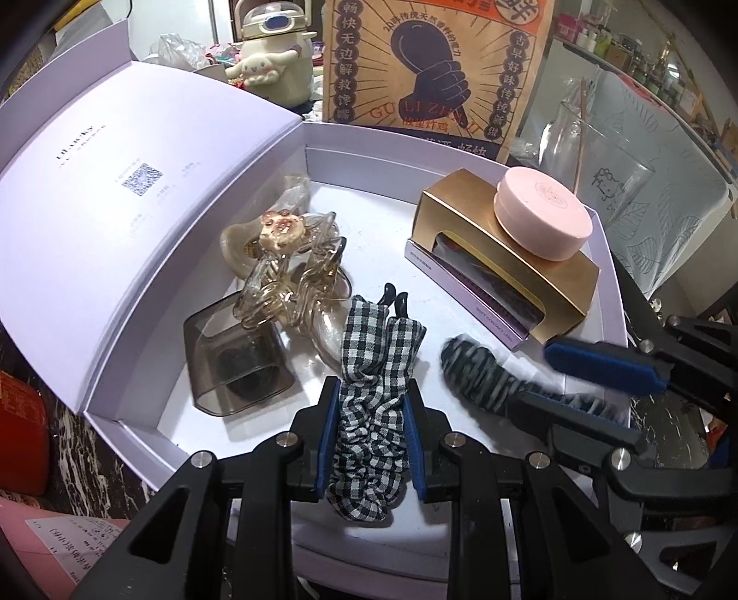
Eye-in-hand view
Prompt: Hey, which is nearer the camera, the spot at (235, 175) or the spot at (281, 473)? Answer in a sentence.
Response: The spot at (281, 473) sits closer.

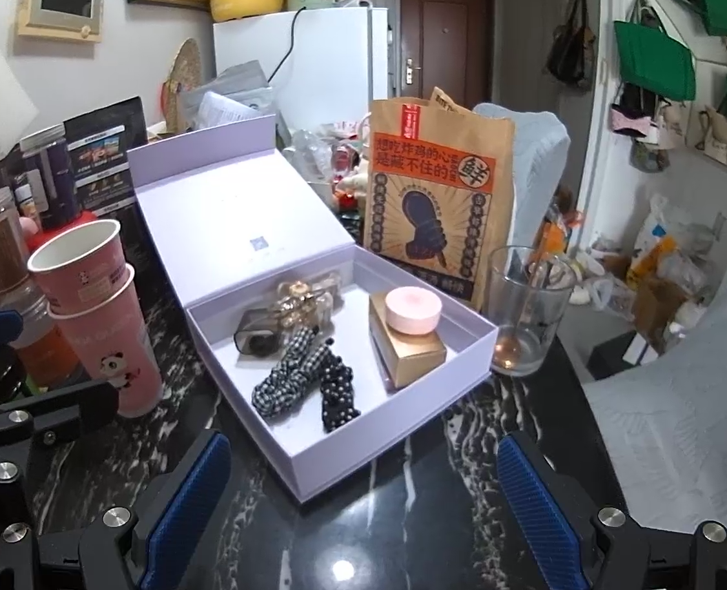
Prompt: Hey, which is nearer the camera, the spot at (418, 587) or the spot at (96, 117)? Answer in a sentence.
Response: The spot at (418, 587) sits closer.

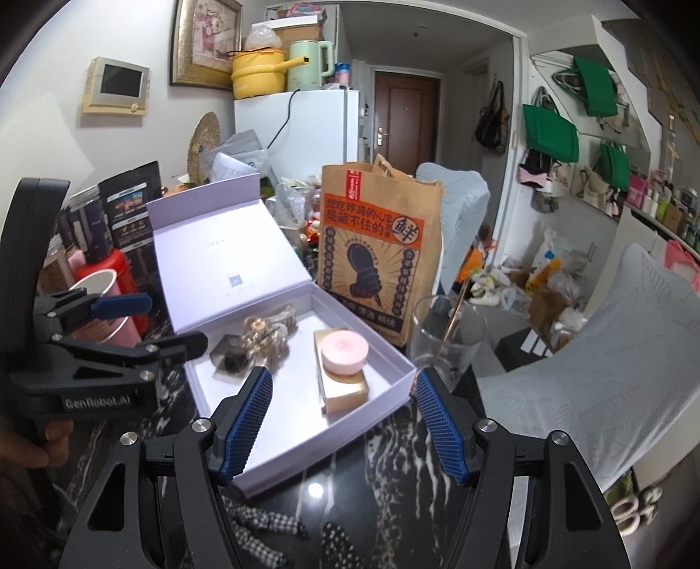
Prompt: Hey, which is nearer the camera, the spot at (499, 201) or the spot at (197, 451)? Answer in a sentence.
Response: The spot at (197, 451) sits closer.

